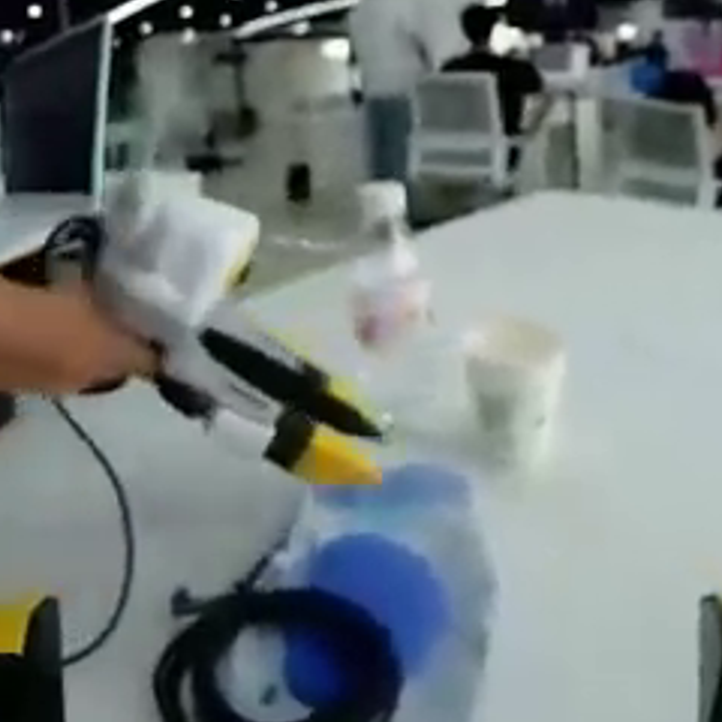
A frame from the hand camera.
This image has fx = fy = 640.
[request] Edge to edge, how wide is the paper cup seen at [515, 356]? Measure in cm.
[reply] 5.8
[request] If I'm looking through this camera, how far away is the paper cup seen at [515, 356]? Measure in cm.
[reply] 42.0
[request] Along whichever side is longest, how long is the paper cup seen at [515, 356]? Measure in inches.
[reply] 4.0
